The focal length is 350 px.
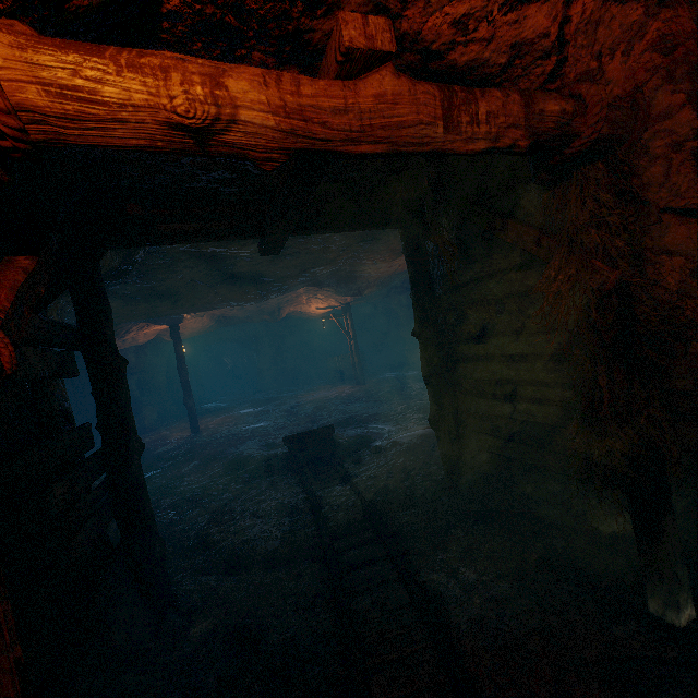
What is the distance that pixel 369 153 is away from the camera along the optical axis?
189cm

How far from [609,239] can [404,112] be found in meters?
1.93

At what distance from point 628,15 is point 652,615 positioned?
4.36m

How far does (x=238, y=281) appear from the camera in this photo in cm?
1000

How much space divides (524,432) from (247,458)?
6.91 metres

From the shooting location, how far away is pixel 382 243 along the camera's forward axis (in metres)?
8.67

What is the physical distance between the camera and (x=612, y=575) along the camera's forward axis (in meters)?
3.34

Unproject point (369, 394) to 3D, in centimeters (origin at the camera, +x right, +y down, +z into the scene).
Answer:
(95, 213, 1641)

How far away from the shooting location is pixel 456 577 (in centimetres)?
370

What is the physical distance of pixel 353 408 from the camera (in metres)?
13.6

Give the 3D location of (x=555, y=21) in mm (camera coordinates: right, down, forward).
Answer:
(1261, -1999, 2129)

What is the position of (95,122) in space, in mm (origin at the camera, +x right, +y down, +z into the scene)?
(-991, -884, 1363)

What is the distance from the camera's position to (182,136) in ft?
4.94

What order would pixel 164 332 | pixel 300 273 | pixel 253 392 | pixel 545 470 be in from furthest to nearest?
pixel 253 392 > pixel 164 332 > pixel 300 273 > pixel 545 470

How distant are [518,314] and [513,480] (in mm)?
2211

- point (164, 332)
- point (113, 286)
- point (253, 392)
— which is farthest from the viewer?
point (253, 392)

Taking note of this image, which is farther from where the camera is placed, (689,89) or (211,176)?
(211,176)

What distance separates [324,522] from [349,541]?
0.56 m

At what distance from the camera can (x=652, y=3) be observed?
2.09 metres

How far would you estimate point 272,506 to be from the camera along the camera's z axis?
234 inches

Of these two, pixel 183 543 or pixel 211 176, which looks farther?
pixel 183 543

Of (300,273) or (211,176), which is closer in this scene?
(211,176)

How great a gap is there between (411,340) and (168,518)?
56.5ft
